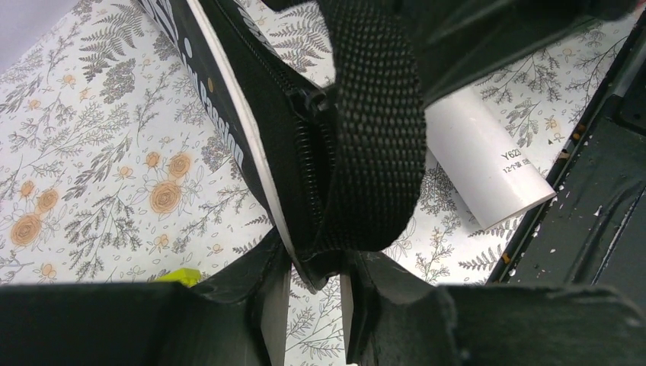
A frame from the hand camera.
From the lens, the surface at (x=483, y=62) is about 101 mm away.
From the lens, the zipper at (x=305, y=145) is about 102 mm away.
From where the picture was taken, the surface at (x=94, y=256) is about 370 mm away.
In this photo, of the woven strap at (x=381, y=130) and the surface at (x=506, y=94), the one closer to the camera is the woven strap at (x=381, y=130).
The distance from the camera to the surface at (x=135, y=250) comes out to 365 mm.
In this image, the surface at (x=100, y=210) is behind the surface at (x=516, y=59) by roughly 287 mm.
